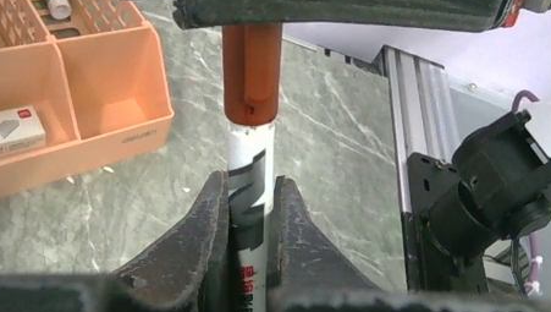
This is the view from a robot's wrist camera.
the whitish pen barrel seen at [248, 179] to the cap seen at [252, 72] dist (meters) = 0.023
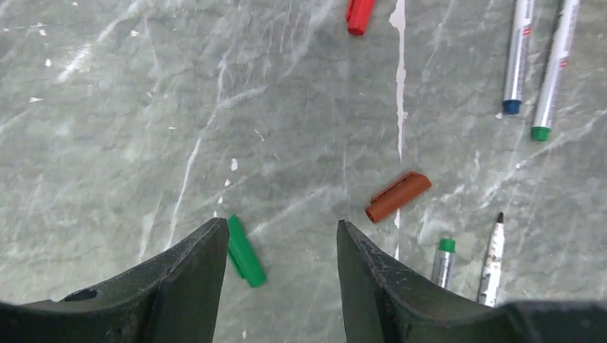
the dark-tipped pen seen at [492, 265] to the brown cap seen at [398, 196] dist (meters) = 0.079
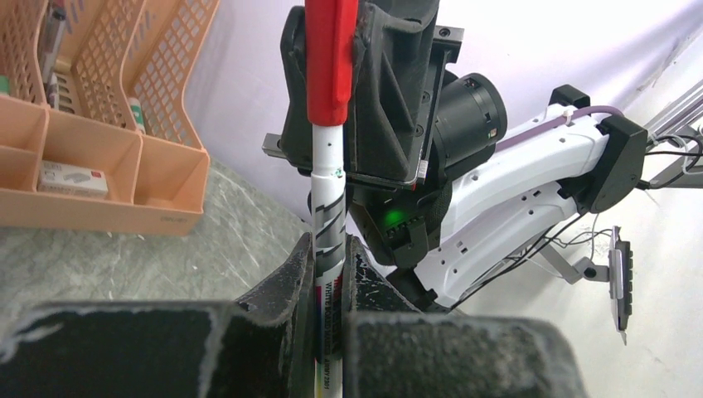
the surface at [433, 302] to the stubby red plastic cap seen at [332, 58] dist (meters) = 0.395
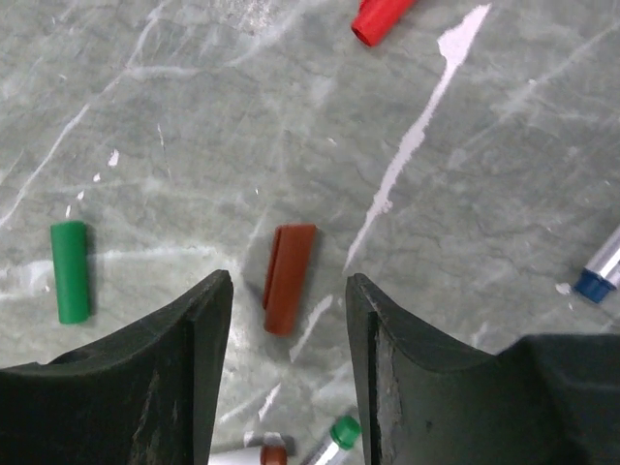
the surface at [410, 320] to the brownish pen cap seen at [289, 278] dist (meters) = 0.064
